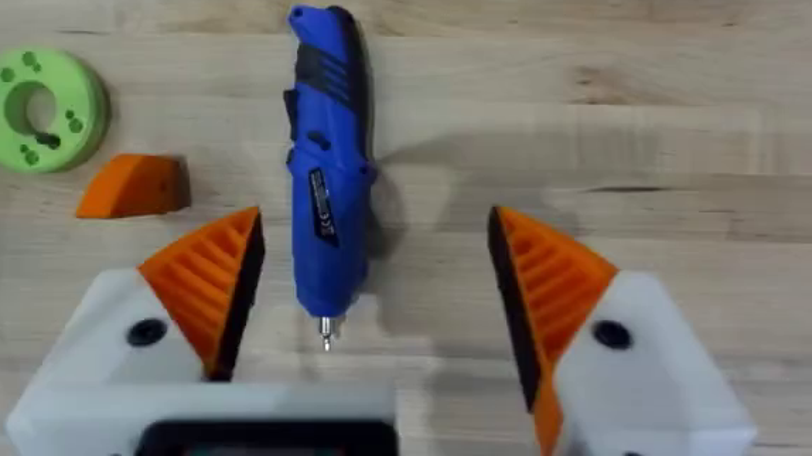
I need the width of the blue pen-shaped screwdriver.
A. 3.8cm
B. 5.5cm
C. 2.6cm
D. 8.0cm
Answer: B
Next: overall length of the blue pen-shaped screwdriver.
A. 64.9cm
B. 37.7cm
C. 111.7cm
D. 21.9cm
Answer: D
